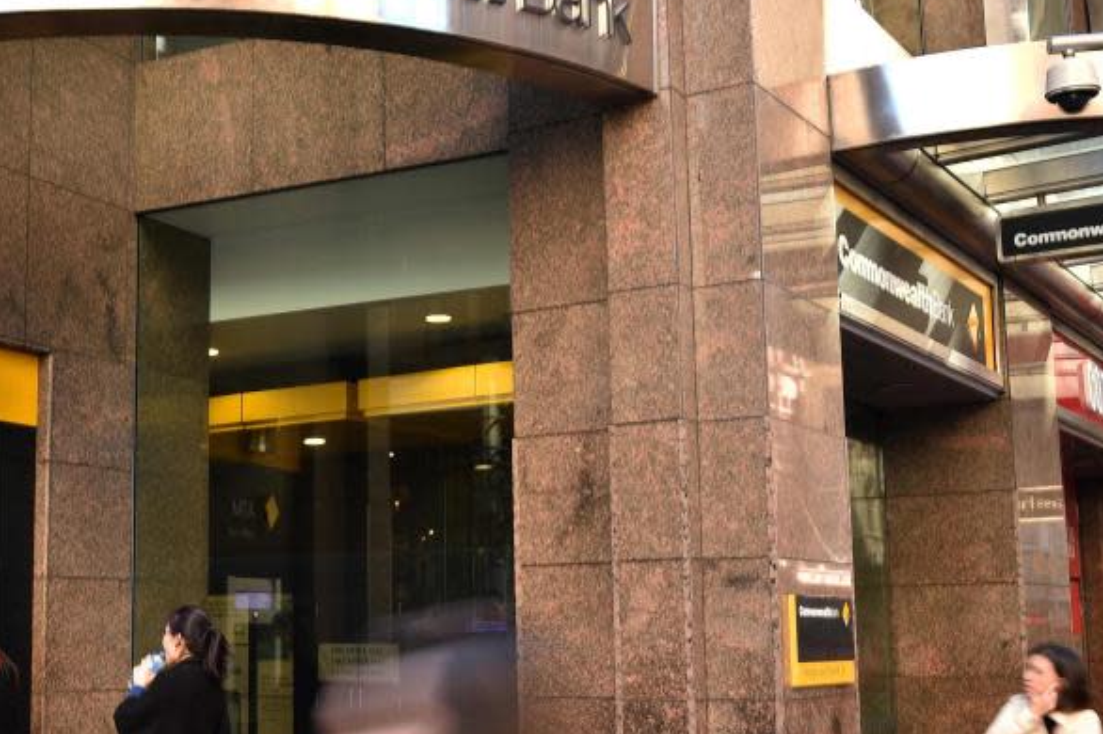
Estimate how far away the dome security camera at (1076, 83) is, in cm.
752.0
